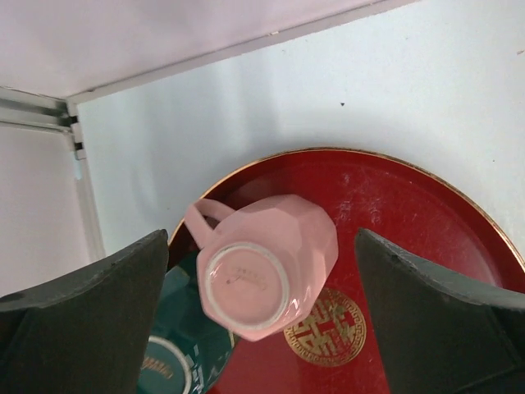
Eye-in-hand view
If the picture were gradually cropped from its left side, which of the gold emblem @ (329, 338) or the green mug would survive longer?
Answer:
the gold emblem
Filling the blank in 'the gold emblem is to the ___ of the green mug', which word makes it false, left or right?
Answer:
left
